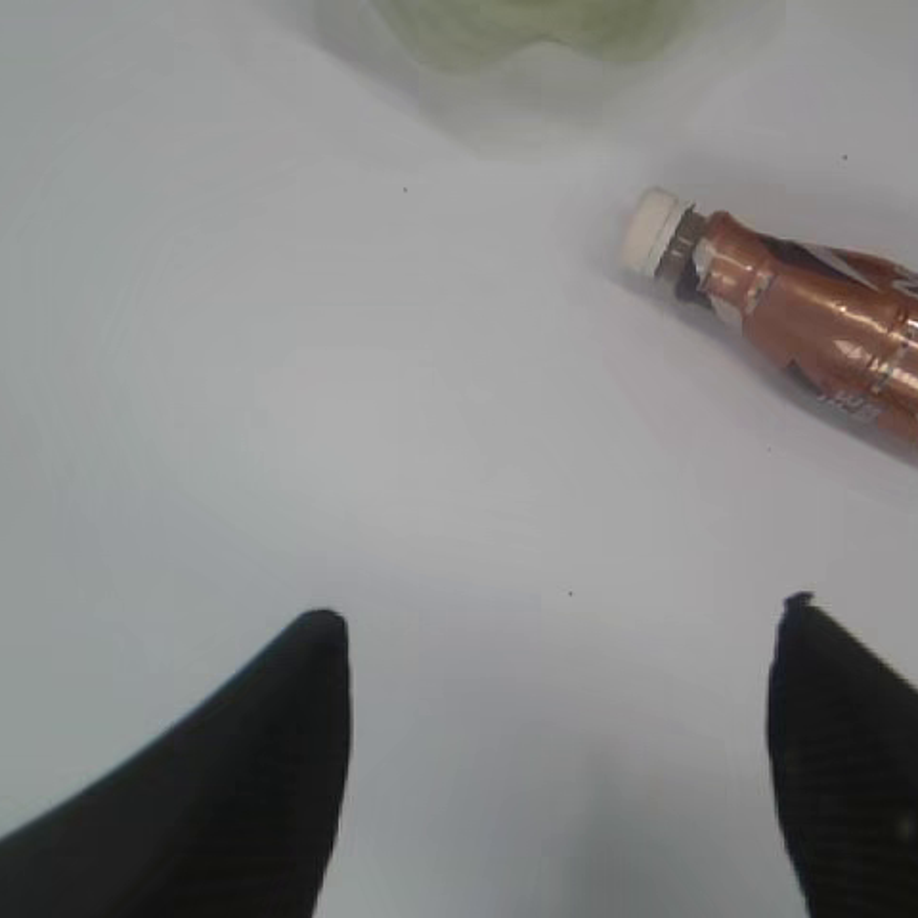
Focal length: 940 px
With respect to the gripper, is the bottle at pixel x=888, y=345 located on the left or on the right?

right

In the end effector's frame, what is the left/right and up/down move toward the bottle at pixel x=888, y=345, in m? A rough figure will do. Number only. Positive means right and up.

(0.12, -0.02)

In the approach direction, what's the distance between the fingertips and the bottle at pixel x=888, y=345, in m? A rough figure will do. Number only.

0.23

